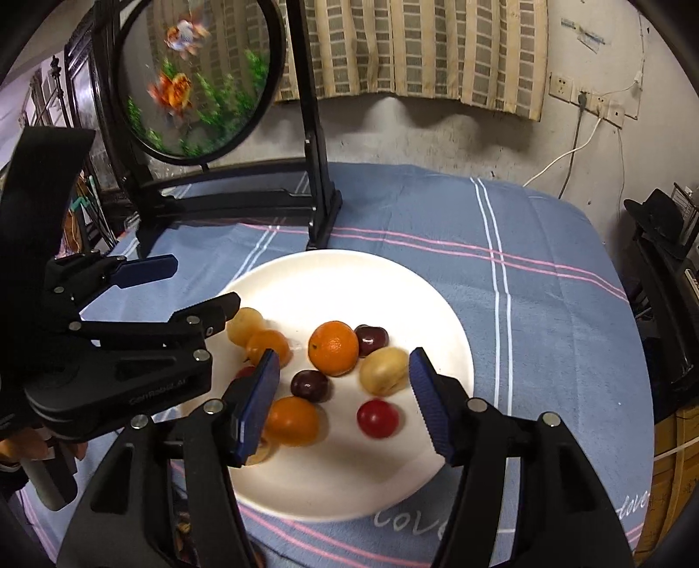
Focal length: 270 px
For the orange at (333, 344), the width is 1.6 in.
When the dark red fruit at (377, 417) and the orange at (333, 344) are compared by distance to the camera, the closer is the dark red fruit.
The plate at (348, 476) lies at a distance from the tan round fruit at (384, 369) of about 3.5 in.
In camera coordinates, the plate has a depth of 6.4 in.
